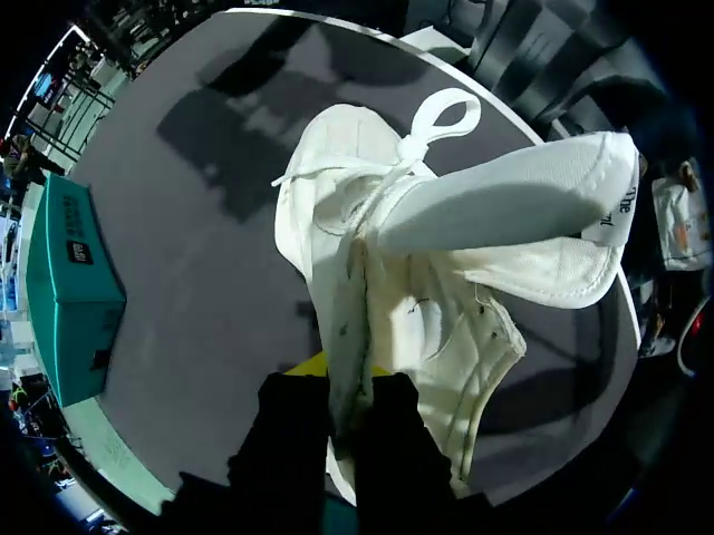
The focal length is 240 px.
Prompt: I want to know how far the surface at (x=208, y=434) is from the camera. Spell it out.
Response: Nine inches

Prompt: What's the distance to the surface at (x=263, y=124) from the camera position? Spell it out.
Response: Ten inches

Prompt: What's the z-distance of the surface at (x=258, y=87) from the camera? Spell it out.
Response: Ten inches

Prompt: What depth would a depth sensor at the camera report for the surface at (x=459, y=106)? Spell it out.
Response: Ten inches

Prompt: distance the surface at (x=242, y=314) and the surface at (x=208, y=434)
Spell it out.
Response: Eight inches

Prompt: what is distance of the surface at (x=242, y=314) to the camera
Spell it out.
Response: Nine inches

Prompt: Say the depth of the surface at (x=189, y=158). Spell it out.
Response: Ten inches

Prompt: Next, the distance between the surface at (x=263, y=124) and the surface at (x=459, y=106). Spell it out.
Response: Eleven inches

